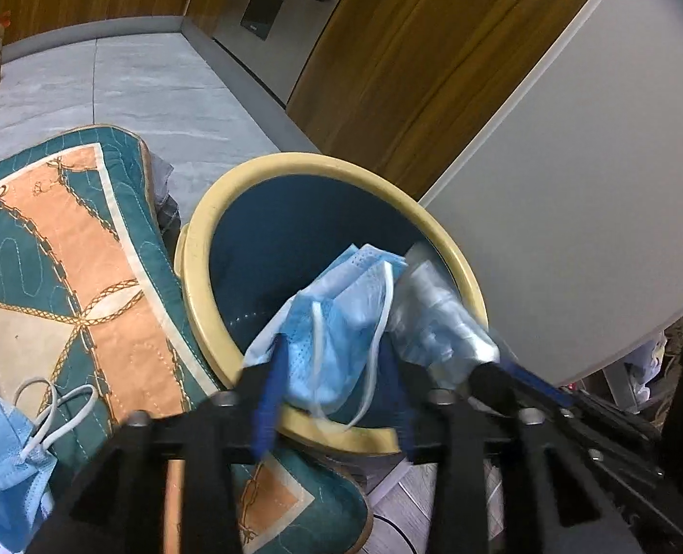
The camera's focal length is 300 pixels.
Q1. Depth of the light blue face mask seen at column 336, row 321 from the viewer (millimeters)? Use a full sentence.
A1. The estimated depth of the light blue face mask seen at column 336, row 321 from the camera is 119 mm.

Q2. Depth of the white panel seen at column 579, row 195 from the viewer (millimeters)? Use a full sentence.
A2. The estimated depth of the white panel seen at column 579, row 195 from the camera is 219 mm.

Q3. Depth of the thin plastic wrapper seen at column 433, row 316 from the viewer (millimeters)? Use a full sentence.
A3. The estimated depth of the thin plastic wrapper seen at column 433, row 316 from the camera is 143 mm.

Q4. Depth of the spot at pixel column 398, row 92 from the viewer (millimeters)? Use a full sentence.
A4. The estimated depth of the spot at pixel column 398, row 92 from the camera is 424 mm.

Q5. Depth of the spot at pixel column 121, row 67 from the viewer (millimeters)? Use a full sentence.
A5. The estimated depth of the spot at pixel column 121, row 67 from the camera is 615 mm.

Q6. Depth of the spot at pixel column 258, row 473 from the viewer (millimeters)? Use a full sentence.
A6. The estimated depth of the spot at pixel column 258, row 473 from the camera is 133 mm.

